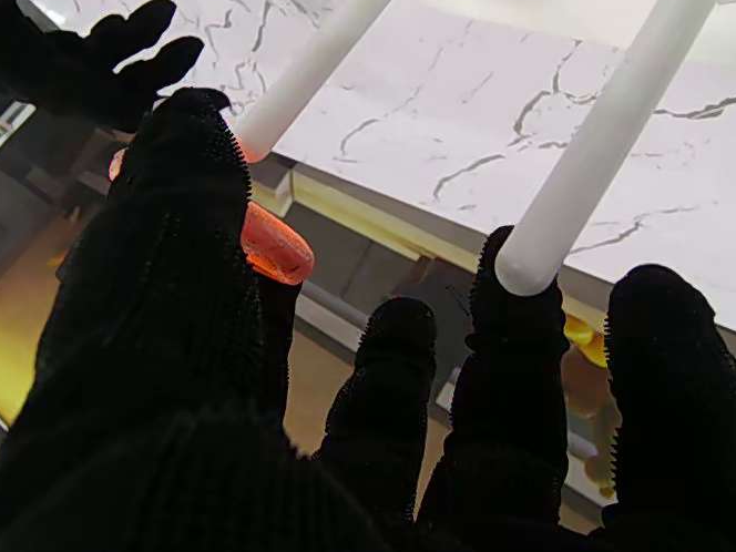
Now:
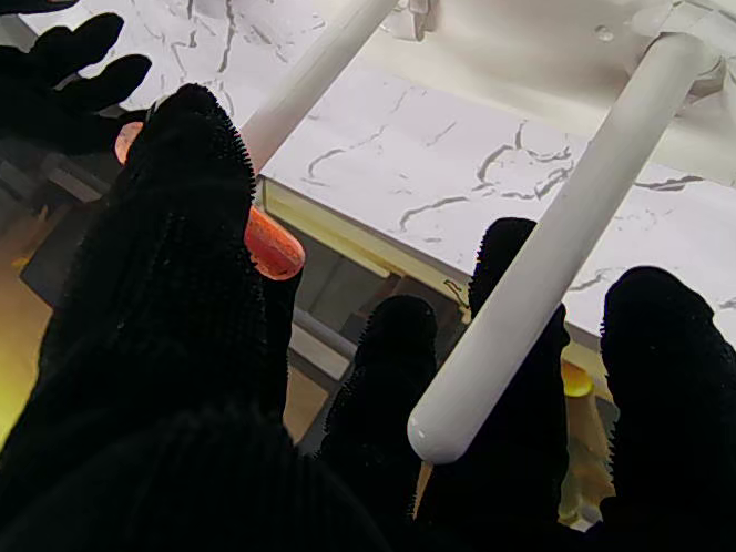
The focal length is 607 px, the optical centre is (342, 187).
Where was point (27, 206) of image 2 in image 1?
[58, 208]
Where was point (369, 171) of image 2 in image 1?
[403, 139]
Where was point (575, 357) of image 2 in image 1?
hidden
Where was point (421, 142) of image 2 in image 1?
[457, 100]
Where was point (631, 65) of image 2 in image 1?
out of view
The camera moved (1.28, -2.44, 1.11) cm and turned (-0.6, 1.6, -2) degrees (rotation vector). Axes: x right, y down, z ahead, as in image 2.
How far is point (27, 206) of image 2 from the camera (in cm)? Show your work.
Same point in image 1: (58, 208)
Lens distortion: small
With the camera's turn undone = (58, 208) rotated by (0.6, -1.6, 2) degrees = (37, 192)
Shift in y = 192 - 206 = -14 px
Pixels from centre = 192 - 187 = 5 px
Depth = (focal length * move down - pixels from centre * move ahead) / shift = (607 * (-2.44) - 5 * 1.11) / (-14) = (-1481.08 - 5.55) / (-14) = -1486.63 / (-14) = 106.2 cm
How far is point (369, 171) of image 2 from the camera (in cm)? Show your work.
Same point in image 1: (403, 139)
Lens distortion: small
With the camera's turn undone = (403, 139) rotated by (0.6, -1.6, 2) degrees = (388, 135)
Shift in y = 135 - 171 = -36 px
Pixels from centre = 135 - 187 = -52 px
Depth = (focal length * move down - pixels from centre * move ahead) / shift = (607 * (-2.44) - (-52) * 1.11) / (-36) = (-1481.08 - (-57.72)) / (-36) = -1423.36 / (-36) = 39.5 cm
